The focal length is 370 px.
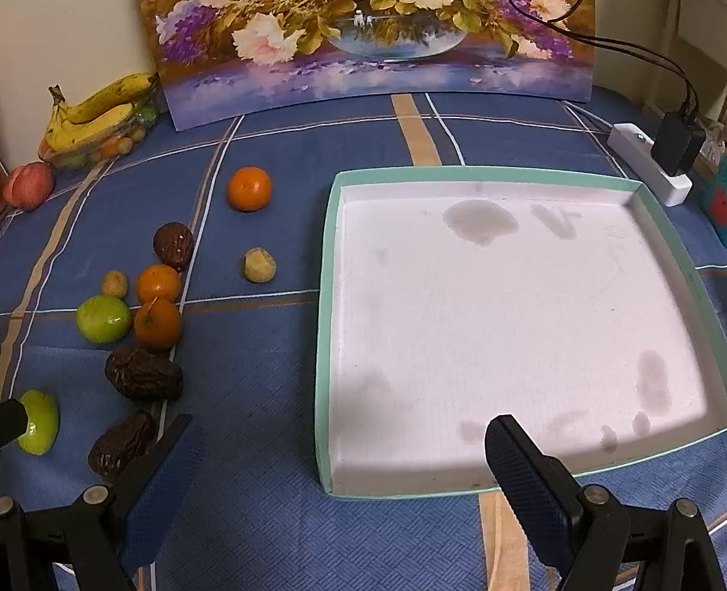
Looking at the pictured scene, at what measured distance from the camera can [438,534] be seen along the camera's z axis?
0.159 meters

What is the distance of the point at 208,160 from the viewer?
1.173 ft

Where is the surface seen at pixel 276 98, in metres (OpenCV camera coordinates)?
(-0.106, -0.252, 0.407)

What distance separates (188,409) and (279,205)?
0.599 ft

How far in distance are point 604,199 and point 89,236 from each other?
52.6 centimetres

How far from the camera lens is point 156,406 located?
20.7 cm

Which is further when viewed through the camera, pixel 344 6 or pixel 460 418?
pixel 344 6

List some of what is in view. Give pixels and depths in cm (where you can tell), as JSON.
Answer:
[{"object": "power strip", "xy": [649, 164]}, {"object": "green fruit", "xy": [40, 424], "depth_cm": 17.6}, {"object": "floral painting", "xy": [363, 3], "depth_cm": 32.9}]

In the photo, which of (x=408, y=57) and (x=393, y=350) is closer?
(x=393, y=350)

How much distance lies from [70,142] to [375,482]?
1.850 ft

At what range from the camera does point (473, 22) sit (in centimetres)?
34.3

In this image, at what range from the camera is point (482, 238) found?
10.43 inches

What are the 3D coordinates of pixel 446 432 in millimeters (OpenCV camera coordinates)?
(46, 75, 189)

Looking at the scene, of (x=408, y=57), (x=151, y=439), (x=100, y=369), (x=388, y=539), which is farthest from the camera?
(x=408, y=57)

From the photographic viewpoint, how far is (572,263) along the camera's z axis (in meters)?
0.247

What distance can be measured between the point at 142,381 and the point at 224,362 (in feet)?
0.186

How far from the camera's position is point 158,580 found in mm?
141

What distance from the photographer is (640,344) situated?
0.205 m
